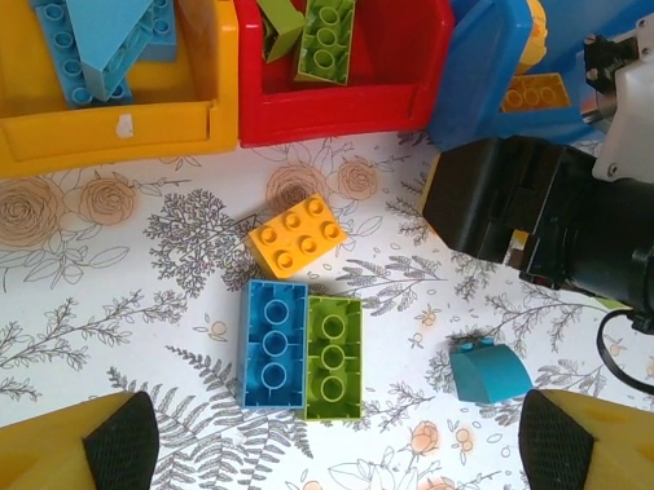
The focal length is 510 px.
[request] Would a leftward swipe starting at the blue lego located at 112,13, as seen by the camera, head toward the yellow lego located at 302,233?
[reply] no
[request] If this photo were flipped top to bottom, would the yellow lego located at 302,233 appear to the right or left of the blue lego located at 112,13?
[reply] right
